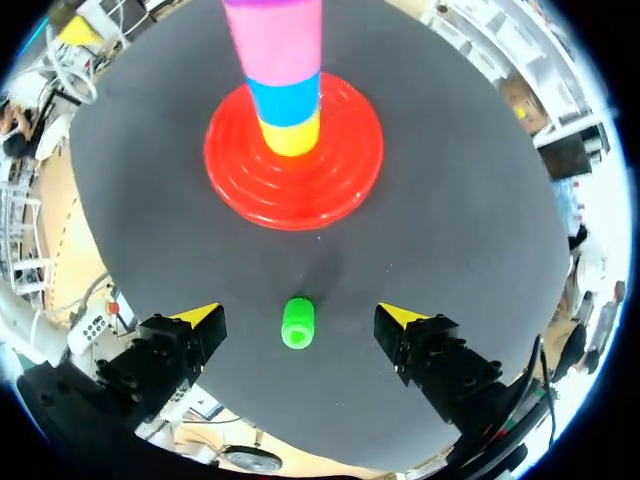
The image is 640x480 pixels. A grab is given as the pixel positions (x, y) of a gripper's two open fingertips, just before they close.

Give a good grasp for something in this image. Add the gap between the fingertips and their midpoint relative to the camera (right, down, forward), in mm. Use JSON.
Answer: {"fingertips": [[271, 313], [327, 322]], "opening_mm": 47, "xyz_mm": [-7, 69, 163]}

